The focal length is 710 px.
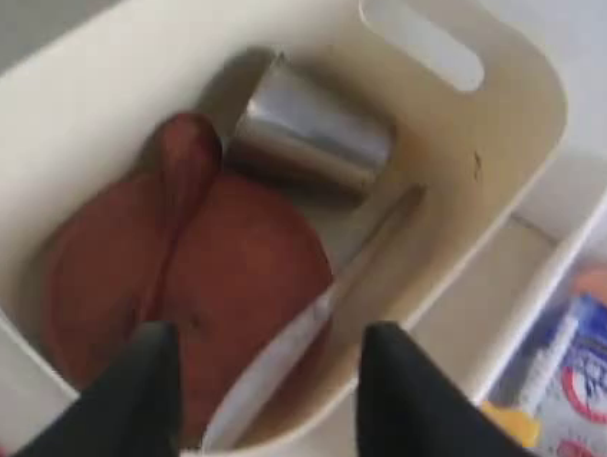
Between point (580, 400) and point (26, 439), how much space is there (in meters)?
0.257

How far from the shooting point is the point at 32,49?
439 millimetres

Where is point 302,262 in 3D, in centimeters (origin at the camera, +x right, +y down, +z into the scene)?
(-0.1, 1.8, 37.6)

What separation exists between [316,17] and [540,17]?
0.117 m

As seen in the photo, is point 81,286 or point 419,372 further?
point 81,286

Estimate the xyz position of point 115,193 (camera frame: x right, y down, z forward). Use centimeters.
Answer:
(-10.0, -1.9, 37.3)

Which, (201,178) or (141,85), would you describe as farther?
(201,178)

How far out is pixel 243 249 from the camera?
0.374 m

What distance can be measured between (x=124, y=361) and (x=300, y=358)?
0.858 ft

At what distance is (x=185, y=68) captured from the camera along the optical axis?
14.03 inches

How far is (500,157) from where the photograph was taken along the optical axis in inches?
13.56

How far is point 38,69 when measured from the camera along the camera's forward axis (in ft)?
0.877

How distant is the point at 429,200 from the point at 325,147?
3.01 inches

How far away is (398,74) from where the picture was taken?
0.382m

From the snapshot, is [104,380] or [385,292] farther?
[385,292]

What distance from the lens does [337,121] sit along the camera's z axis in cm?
38.0

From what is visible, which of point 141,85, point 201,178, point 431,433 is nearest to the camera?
point 431,433

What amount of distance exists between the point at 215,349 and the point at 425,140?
0.535 ft

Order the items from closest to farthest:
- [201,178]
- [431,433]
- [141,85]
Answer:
[431,433] < [141,85] < [201,178]

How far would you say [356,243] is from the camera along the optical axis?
0.405 metres

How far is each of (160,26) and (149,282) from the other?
5.05 inches

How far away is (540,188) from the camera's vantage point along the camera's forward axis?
0.409m

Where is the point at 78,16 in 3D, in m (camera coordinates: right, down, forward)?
(-0.150, -0.141, 0.456)
